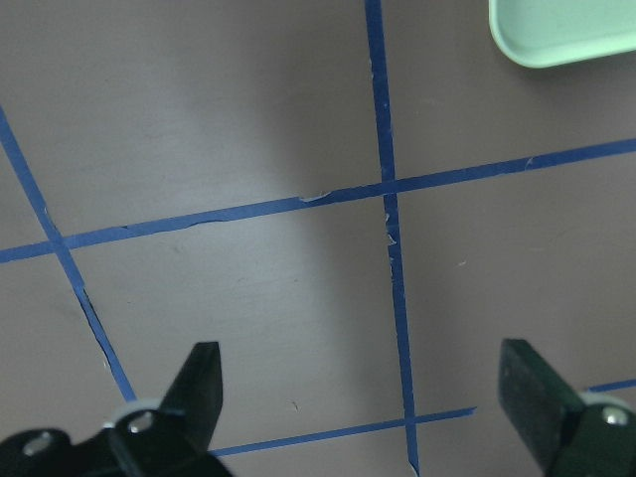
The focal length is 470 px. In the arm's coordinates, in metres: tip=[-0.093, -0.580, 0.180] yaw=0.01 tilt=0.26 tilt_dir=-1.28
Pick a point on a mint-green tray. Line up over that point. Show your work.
Mint-green tray: pixel (540, 34)
Spot straight below the gripper: (327, 178)
Error right in the picture ~ 0.136 m
Error up in the picture ~ 0.089 m
Picture right, in the arm's axes = (cos(yaw), sin(yaw)) = (cos(0.01), sin(0.01)) = (1.000, 0.010)
Picture up, in the arm's axes = (-sin(yaw), cos(yaw)) = (-0.010, 1.000)
Move = error right * picture right + error up * picture up = 0.136 * (1.000, 0.010) + 0.089 * (-0.010, 1.000) = (0.135, 0.090) m
New position = tip + move = (-0.093, -0.580) + (0.135, 0.090) = (0.042, -0.490) m
Length of the move = sqrt(0.135**2 + 0.090**2) = 0.162 m
Lined up to begin with (within 0.02 m)? 0.162 >= 0.02, so no
